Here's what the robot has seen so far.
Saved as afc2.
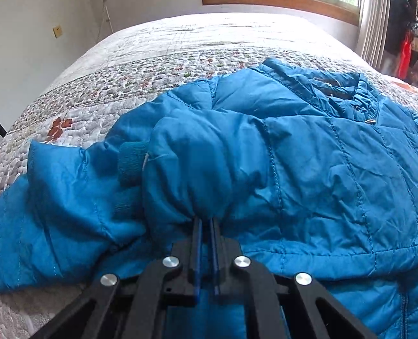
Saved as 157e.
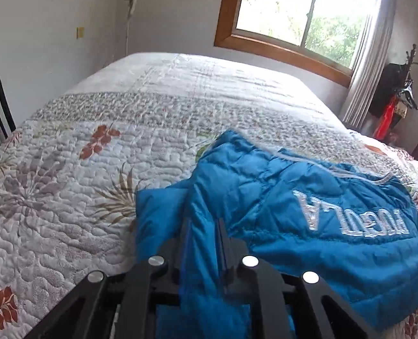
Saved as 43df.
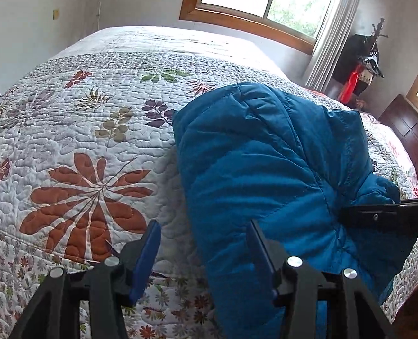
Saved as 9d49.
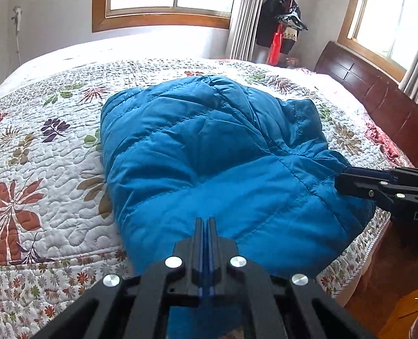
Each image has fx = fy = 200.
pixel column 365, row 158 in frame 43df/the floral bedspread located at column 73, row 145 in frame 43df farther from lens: the floral bedspread located at column 73, row 145 in frame 43df
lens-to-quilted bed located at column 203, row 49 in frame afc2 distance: 35.8 cm
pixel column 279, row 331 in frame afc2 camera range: 4.0 cm
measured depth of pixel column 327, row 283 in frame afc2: 8.6 cm
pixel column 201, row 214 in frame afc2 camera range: 11.4 cm
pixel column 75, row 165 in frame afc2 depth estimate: 15.1 cm
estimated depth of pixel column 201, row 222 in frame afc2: 11.1 cm
